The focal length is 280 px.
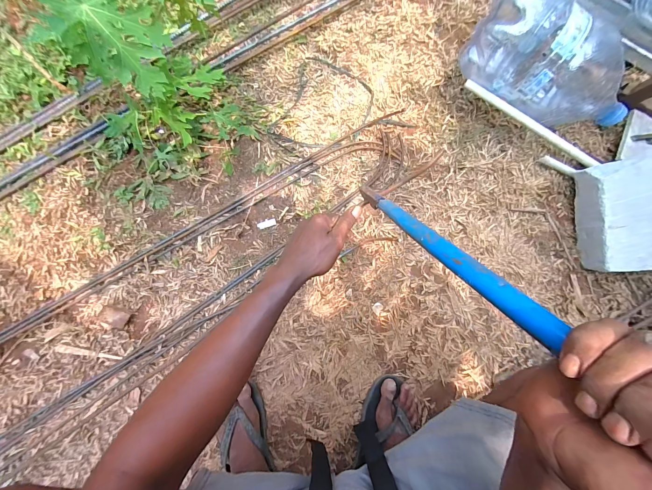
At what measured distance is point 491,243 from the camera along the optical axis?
720mm

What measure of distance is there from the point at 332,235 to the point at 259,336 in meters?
0.17

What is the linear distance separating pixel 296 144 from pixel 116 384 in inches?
29.07

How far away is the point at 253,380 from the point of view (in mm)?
627

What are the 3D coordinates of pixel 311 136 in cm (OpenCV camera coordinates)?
(-4.1, -29.9, 77.0)

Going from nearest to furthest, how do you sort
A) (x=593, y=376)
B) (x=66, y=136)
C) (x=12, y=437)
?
(x=593, y=376) < (x=12, y=437) < (x=66, y=136)

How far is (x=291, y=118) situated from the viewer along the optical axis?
76.5 centimetres

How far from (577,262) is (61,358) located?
1284 mm

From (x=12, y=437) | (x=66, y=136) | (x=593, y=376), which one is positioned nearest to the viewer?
(x=593, y=376)

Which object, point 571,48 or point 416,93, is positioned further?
point 416,93

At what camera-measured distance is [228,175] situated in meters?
0.72

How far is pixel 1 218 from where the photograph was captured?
68.4 cm

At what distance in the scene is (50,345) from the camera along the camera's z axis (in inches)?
25.38

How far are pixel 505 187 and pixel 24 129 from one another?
1.29m

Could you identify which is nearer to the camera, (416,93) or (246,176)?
(246,176)

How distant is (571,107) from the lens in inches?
31.59

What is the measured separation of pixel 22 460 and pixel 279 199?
818mm

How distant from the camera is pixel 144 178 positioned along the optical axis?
2.265 feet

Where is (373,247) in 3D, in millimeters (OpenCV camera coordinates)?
(124, 5, 725)

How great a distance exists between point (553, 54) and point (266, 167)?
2.393 feet

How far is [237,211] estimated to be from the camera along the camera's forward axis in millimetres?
724

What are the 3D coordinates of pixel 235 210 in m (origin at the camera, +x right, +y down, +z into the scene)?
(-0.235, -0.090, 0.723)
